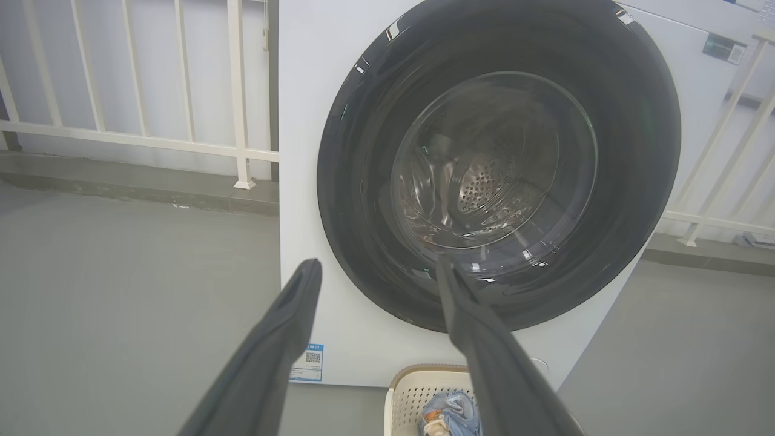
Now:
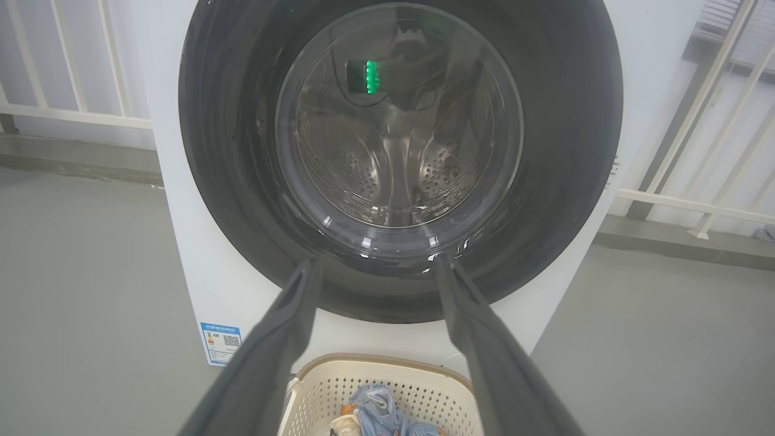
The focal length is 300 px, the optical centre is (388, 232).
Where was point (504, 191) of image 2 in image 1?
[575, 218]
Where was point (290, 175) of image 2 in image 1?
[393, 206]
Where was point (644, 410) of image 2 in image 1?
[668, 402]
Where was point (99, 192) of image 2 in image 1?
[120, 212]
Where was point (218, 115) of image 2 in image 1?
[351, 159]
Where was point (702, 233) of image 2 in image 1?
[690, 241]
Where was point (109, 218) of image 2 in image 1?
[138, 239]
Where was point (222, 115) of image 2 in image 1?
[354, 158]
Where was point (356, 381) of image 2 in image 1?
[432, 390]
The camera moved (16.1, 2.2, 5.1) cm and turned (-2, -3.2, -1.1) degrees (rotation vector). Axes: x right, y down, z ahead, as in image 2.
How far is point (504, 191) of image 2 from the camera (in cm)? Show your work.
In image 1: (575, 218)
Lens distortion: small
Corrected for the turn = (575, 218) rotated by (2, 3.2, 1.1) degrees = (600, 211)
Parallax in x = 600 - 504 = 96 px
Pixels from centre = 600 - 388 = 212 px
Depth = (focal length × move right - pixels from centre × move ahead) / parallax = (300 × 16.1 - 212 × 5.1) / 96 = (4830 - 1081.2) / 96 = 3748.8 / 96 = 39.1 cm
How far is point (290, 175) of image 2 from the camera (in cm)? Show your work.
In image 1: (393, 206)
Lens distortion: small
Corrected for the turn = (393, 206) rotated by (2, 3.2, 1.1) degrees = (410, 196)
Parallax in x = 410 - 290 = 120 px
Pixels from centre = 410 - 388 = 22 px
Depth = (focal length × move right - pixels from centre × move ahead) / parallax = (300 × 16.1 - 22 × 5.1) / 120 = (4830 - 112.2) / 120 = 4717.8 / 120 = 39.3 cm
